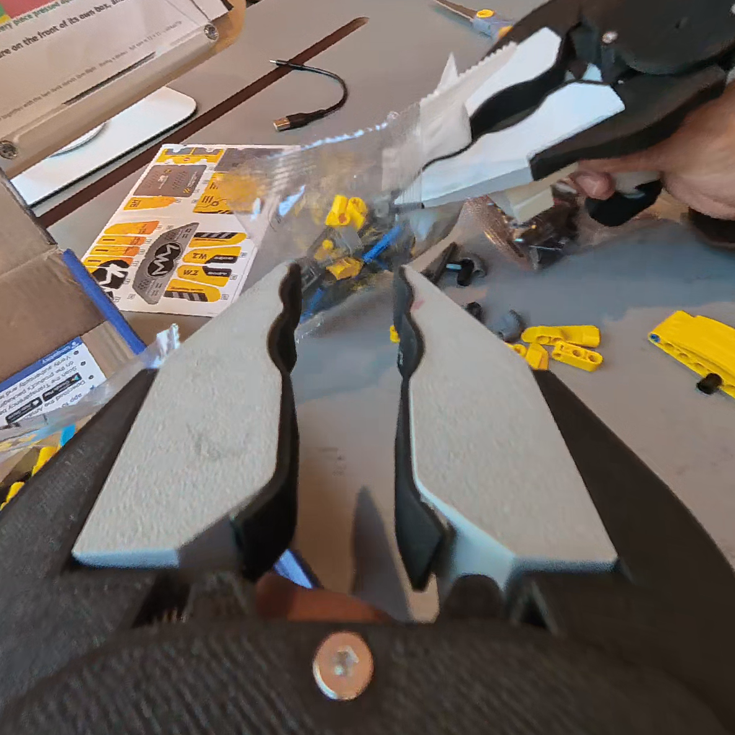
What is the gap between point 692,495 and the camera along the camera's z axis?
22.9 cm

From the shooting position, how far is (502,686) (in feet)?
0.172

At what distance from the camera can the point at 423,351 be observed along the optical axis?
0.325ft

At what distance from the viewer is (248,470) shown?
2.98 inches

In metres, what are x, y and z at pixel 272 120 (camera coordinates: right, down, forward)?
(-0.088, -0.229, 0.433)

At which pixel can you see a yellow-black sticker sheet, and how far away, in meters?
(173, 237), 0.350 meters

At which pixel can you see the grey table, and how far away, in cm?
(721,462), 23.6 cm

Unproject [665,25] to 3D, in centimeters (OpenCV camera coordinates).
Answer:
(11.8, -13.7, 19.0)

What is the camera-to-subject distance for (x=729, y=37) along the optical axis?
0.178 meters

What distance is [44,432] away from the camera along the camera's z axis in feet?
0.758

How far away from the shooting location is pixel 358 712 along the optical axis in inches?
1.98

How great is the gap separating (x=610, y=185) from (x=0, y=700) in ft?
0.912

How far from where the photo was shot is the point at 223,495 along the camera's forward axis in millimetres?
72

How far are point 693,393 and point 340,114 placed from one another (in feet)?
1.152
